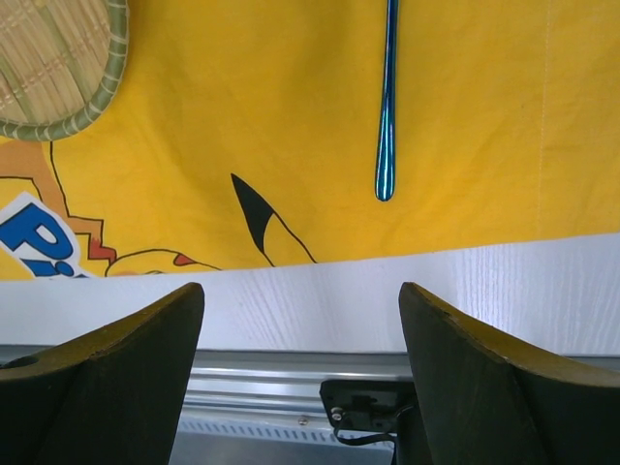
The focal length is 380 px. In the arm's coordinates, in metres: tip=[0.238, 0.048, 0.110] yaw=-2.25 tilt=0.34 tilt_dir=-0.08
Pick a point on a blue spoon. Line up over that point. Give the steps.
Blue spoon: pixel (386, 147)
Going straight down, the gripper lands at: (334, 181)
Gap right in the image ≈ 0.028 m
Gap up in the image ≈ 0.024 m
Image right, in the arm's axes = (cos(yaw), sin(yaw)) = (cos(-2.25), sin(-2.25)) = (-0.628, -0.778)
Image up, in the arm's axes = (-sin(yaw), cos(yaw)) = (0.778, -0.628)
Move = gap right × image right + gap up × image up = 0.028 × (-0.628, -0.778) + 0.024 × (0.778, -0.628) = (0.001, -0.037) m
Goal = tip + move = (0.238, 0.048) + (0.001, -0.037) = (0.239, 0.011) m
Distance to move = √(0.001² + (-0.037)²) = 0.037 m
Lined up to begin with (within 0.02 m)? 0.037 ≥ 0.02, so no
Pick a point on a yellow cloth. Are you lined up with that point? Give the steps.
Yellow cloth: pixel (257, 91)
Going straight down, the gripper lands at: (334, 181)
Gap right in the image ≈ -0.044 m
Gap up in the image ≈ 0.050 m
Image right, in the arm's axes = (cos(yaw), sin(yaw)) = (cos(-2.25), sin(-2.25)) = (-0.628, -0.778)
Image up, in the arm's axes = (-sin(yaw), cos(yaw)) = (0.778, -0.628)
Move = gap right × image right + gap up × image up = -0.044 × (-0.628, -0.778) + 0.050 × (0.778, -0.628) = (0.067, 0.003) m
Goal = tip + move = (0.238, 0.048) + (0.067, 0.003) = (0.305, 0.051) m
Distance to move = √(0.067² + 0.003²) = 0.067 m
Lined up (within 0.02 m)? 0.067 ≥ 0.02, so no
